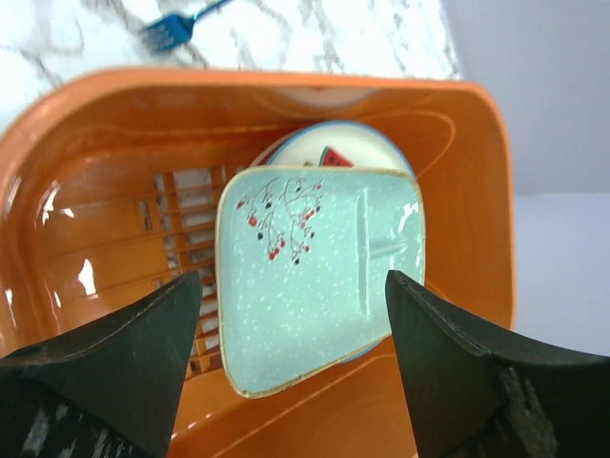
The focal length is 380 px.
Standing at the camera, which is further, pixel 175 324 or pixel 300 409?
pixel 300 409

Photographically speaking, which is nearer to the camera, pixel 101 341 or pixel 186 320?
pixel 101 341

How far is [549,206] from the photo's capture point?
0.600 metres

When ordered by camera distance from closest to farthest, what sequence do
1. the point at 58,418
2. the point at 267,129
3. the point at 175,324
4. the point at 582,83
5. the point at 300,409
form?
the point at 58,418 < the point at 175,324 < the point at 267,129 < the point at 300,409 < the point at 582,83

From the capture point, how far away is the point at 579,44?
1.564ft

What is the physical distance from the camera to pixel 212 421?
1.074 feet

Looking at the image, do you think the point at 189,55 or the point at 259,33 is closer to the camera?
the point at 189,55

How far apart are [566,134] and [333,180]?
0.480 m

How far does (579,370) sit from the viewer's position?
0.044 m

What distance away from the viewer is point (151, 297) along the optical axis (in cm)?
11.5

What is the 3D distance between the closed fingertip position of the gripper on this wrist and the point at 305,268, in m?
0.119

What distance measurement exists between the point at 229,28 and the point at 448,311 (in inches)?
13.37

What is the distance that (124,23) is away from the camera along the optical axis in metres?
0.290

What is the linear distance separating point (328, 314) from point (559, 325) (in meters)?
0.315

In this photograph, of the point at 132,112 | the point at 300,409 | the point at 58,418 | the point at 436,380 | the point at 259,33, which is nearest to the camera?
the point at 58,418

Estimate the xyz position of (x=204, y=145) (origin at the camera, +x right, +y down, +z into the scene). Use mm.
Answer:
(-86, -71, 310)

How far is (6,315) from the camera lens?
0.127 metres

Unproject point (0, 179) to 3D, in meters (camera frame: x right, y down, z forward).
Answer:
(-0.100, -0.017, 0.120)

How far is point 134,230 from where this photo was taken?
0.287 metres

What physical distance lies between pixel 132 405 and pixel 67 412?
0.087 feet

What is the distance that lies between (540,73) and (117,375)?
2.083ft

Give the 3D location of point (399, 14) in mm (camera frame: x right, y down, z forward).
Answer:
(122, -285, 489)

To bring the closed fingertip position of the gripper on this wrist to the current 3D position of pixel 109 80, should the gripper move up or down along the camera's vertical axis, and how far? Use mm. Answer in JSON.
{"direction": "up", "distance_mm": 76}

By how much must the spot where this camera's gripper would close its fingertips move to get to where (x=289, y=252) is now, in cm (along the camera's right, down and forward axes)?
(-0.6, -0.5, 10.5)

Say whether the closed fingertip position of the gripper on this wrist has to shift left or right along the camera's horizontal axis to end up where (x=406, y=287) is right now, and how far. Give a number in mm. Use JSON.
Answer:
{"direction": "right", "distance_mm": 38}

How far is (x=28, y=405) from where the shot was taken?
5.8 cm

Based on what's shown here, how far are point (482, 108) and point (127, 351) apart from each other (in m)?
0.324
